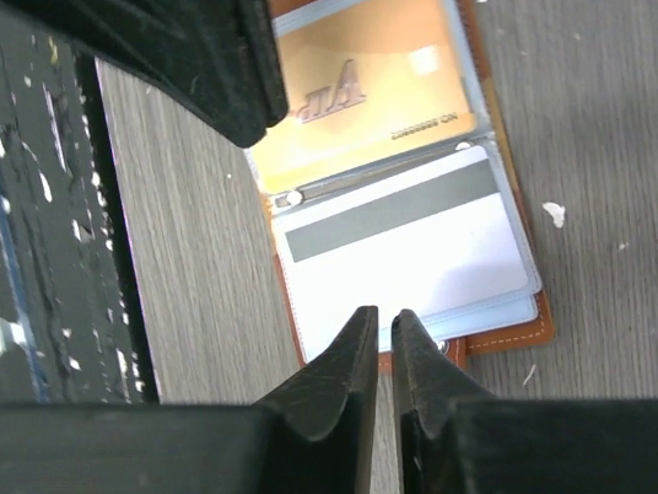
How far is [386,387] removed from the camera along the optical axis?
0.730 feet

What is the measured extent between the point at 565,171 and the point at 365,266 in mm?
82

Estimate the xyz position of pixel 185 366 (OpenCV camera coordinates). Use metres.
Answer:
(-0.066, 0.056, 0.258)

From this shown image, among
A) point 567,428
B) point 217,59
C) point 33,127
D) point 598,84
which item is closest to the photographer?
point 567,428

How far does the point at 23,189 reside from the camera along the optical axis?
276mm

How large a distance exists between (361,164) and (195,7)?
0.304 ft

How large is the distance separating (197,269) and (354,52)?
0.120 metres

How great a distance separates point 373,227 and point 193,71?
88mm

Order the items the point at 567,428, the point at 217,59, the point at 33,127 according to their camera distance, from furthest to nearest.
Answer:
the point at 33,127 > the point at 217,59 > the point at 567,428

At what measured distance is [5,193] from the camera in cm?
27.9

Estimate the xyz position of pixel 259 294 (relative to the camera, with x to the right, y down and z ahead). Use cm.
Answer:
(-3.0, 2.1, 23.9)

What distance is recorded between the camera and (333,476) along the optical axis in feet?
0.209

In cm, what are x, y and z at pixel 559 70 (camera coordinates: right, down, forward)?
(8.3, -6.3, 18.3)

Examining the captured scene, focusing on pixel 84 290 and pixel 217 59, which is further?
pixel 84 290

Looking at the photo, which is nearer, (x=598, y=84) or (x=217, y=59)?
(x=217, y=59)

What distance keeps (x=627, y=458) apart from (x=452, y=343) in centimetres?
17.2

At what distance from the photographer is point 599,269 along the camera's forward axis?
7.36 inches

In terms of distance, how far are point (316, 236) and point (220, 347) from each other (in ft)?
0.257

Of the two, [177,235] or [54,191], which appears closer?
[177,235]

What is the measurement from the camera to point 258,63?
0.140 m

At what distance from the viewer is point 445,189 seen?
7.48 inches

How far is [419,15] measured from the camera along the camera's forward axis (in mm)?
180

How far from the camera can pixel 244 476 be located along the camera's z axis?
0.036m
